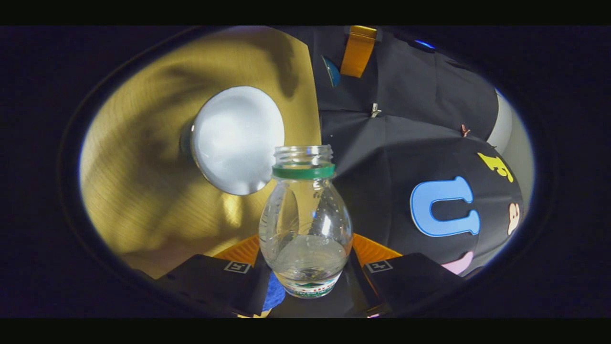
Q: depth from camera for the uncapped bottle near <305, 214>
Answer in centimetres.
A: 8.1
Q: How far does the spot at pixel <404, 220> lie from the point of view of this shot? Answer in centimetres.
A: 40.9
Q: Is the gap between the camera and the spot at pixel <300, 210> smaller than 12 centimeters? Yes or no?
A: yes
